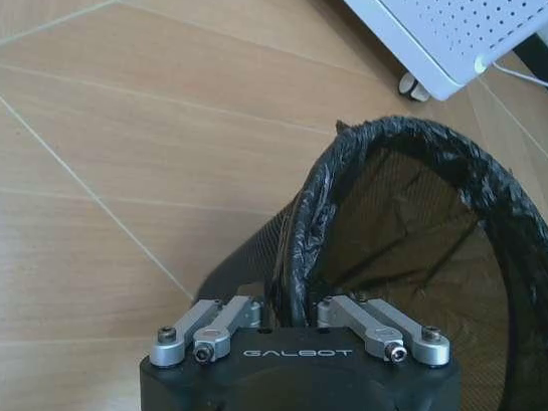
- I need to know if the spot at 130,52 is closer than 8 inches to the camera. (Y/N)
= N
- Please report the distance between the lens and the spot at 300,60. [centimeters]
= 62.8
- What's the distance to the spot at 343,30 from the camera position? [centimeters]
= 70.8
